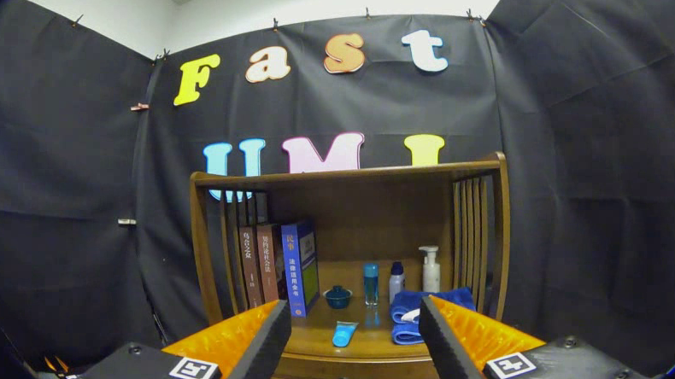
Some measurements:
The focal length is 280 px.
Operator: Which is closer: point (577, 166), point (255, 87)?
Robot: Point (577, 166).
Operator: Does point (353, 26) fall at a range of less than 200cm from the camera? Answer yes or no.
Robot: Yes.
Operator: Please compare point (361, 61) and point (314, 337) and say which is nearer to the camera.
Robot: Point (314, 337).
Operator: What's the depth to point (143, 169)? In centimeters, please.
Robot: Roughly 124.8cm.
